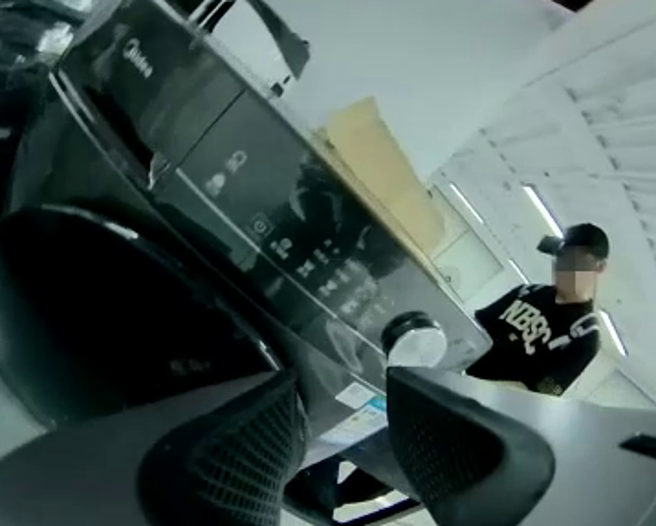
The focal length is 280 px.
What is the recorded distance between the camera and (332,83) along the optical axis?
4.016ft

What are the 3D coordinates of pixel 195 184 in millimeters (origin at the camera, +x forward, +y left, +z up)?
(215, 112, 65)

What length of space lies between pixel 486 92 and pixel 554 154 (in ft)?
6.12

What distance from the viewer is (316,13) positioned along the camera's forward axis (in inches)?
42.87

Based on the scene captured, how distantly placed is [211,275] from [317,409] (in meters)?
0.20

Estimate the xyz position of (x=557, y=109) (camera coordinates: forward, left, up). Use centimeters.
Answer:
(161.3, -184.8, 119.9)

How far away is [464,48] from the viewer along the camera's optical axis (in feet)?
3.59

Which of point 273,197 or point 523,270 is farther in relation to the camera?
point 523,270

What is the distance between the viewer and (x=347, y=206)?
8.83 inches

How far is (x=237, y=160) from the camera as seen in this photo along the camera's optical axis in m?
0.21

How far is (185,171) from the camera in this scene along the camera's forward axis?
21.2cm

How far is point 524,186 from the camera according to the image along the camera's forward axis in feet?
9.16

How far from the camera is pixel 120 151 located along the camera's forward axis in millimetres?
208

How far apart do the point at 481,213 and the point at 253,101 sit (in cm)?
588.2

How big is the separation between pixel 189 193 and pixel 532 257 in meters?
6.30

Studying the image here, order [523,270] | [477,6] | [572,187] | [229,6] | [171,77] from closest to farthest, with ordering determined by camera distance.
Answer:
[171,77]
[229,6]
[477,6]
[572,187]
[523,270]

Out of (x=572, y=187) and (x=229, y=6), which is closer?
(x=229, y=6)
